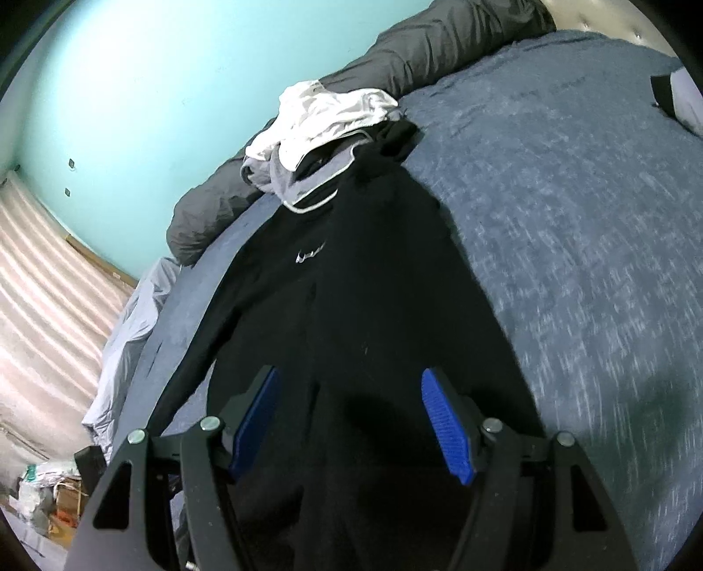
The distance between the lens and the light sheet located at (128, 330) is 1.072 m.
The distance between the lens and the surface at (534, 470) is 0.058 m.
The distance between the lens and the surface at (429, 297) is 0.195 m.
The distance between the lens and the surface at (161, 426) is 0.413 m.
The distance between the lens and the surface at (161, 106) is 0.781 m.
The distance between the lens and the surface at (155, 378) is 0.635 m.
